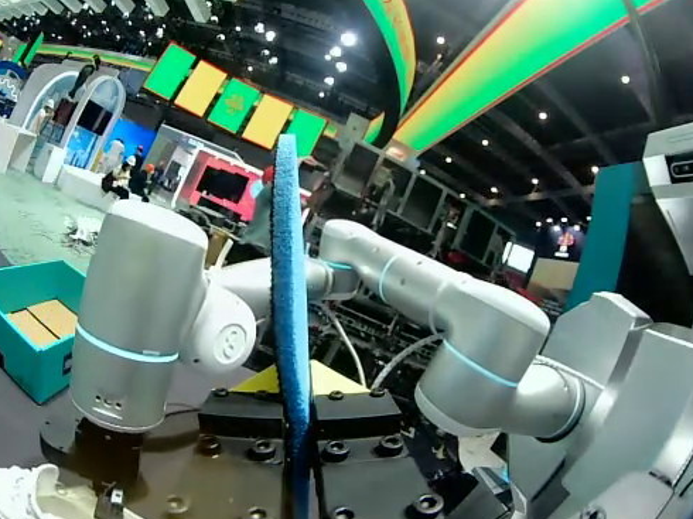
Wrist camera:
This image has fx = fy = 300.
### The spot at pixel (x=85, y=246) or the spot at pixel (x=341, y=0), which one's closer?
the spot at pixel (x=85, y=246)

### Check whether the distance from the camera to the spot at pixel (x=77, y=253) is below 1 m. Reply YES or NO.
NO

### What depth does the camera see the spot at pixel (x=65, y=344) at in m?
~0.36 m

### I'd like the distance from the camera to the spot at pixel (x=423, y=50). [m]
~4.48 m

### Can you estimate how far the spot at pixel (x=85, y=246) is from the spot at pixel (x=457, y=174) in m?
~7.74 m

